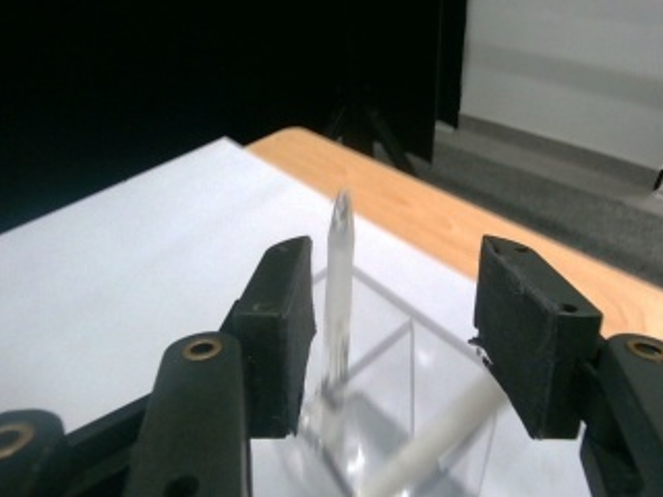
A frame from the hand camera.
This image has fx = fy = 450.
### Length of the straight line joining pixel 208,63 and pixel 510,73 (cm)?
108.5 centimeters

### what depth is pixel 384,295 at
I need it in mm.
312 millimeters

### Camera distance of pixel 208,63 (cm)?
97.7 centimeters

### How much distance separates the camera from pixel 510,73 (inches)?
61.0 inches

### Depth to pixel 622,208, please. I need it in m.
1.335 meters

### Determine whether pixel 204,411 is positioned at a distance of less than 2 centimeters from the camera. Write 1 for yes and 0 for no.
0

